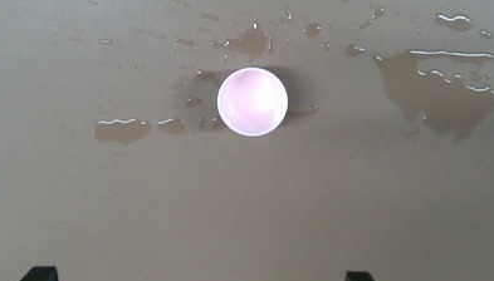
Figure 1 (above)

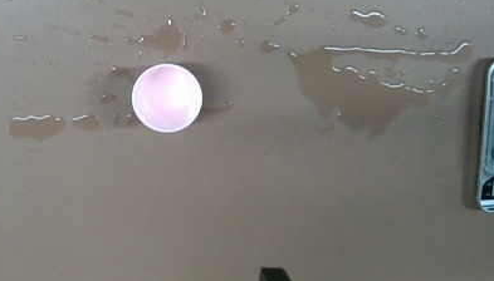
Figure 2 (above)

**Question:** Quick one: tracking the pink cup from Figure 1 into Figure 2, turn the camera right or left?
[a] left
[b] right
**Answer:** a

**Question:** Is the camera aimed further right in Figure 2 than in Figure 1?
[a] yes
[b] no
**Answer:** a

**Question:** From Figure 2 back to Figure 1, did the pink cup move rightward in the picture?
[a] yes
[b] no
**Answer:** a

